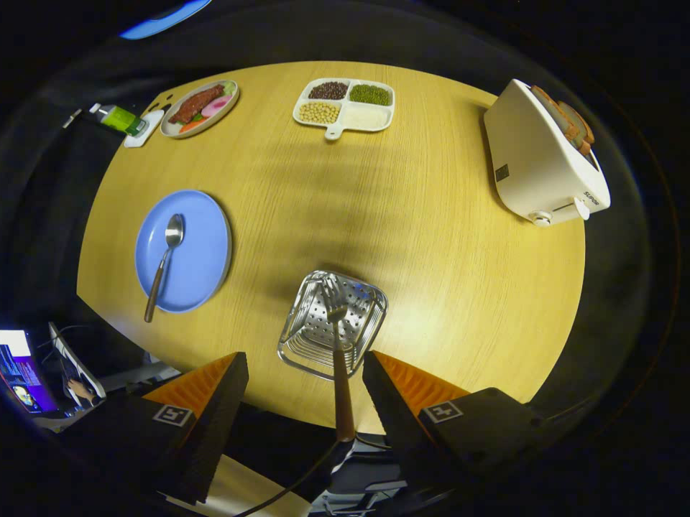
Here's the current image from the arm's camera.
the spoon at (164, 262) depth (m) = 0.302
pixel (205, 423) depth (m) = 0.055
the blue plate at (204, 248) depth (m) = 0.298
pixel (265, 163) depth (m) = 0.312
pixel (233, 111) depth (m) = 0.336
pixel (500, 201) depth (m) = 0.274
